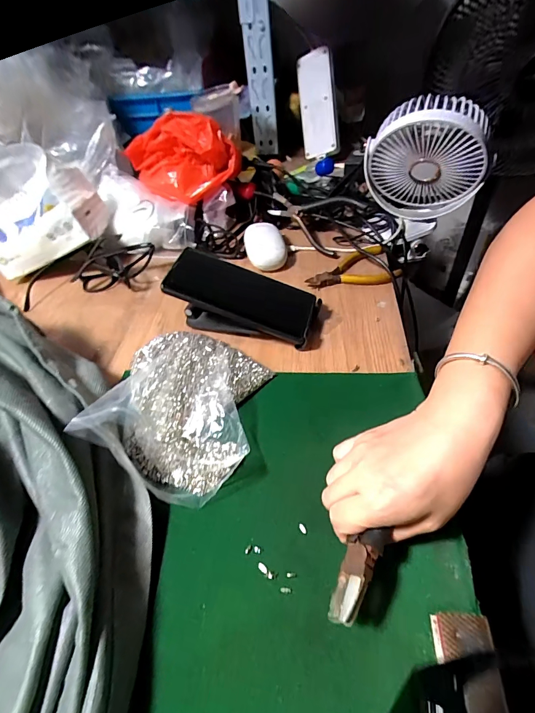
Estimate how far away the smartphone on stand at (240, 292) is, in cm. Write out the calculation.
Opposite edges: (168, 271), (313, 328)
Actual size across the line of sight ≈ 17.6 cm
Size in pixels = √((313 - 168)² + (328 - 271)²) = 156 px
Focal length ≈ 360 px
Distance from the camera = focal length · actual size / size in pixels = 360 · 17.6 / 156 = 40.6 cm
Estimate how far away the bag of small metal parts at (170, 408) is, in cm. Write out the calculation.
Opposite edges: (246, 355), (147, 489)
Actual size across the line of sight ≈ 15.7 cm
Size in pixels = √((246 - 147)² + (489 - 355)²) = 167 px
Distance from the camera = focal length · actual size / size in pixels = 360 · 15.7 / 167 = 33.8 cm
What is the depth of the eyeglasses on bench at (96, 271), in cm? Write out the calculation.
Opposite edges: (27, 283), (153, 255)
Actual size across the line of sight ≈ 18.1 cm
Size in pixels = √((153 - 27)² + (283 - 255)²) = 129 px
Distance from the camera = focal length · actual size / size in pixels = 360 · 18.1 / 129 = 50.5 cm
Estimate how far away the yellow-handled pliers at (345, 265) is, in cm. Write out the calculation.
Opposite edges: (305, 283), (402, 270)
Actual size across the line of sight ≈ 12.9 cm
Size in pixels = √((402 - 305)² + (283 - 270)²) = 98 px
Distance from the camera = focal length · actual size / size in pixels = 360 · 12.9 / 98 = 47.4 cm
